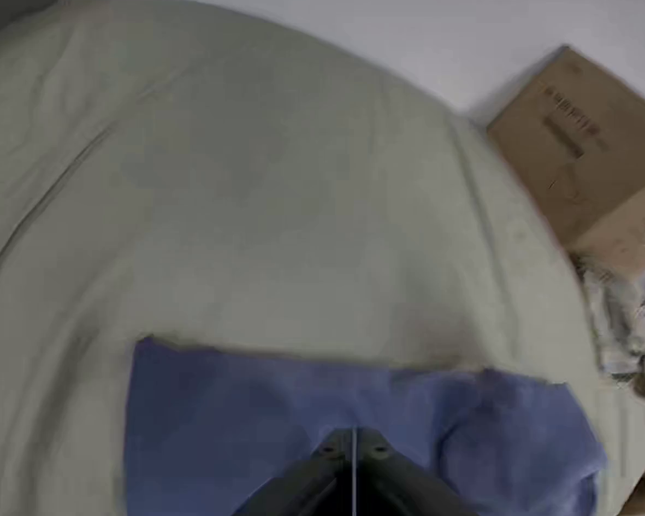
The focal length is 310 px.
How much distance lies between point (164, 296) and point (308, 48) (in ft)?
2.101

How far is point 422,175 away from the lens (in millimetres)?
406

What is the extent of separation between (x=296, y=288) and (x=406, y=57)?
0.934m

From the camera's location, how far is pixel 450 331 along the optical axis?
24.6 cm

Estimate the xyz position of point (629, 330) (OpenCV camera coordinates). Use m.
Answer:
(0.684, 0.133, 0.449)

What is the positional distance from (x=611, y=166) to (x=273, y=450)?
93.3 cm

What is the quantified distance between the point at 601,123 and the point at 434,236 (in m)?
0.786

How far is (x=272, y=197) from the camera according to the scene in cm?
25.5

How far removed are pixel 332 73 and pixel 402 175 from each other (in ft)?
0.976

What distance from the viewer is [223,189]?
0.787 ft

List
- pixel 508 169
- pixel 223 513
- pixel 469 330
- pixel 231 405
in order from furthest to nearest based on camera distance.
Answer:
pixel 508 169 → pixel 469 330 → pixel 231 405 → pixel 223 513

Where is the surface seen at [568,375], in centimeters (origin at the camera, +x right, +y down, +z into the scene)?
(31.6, 14.2, 29.3)

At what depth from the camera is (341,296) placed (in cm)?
22.2

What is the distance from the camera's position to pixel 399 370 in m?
0.201

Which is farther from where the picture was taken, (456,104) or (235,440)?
(456,104)

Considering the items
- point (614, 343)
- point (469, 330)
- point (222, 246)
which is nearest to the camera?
point (222, 246)

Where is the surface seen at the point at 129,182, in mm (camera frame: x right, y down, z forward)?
(-148, -62, 208)

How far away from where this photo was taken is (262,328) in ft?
0.602

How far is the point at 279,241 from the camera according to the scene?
0.757ft

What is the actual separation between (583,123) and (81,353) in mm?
1108

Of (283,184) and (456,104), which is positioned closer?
(283,184)

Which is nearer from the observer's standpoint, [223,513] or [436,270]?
[223,513]

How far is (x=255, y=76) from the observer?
15.55 inches
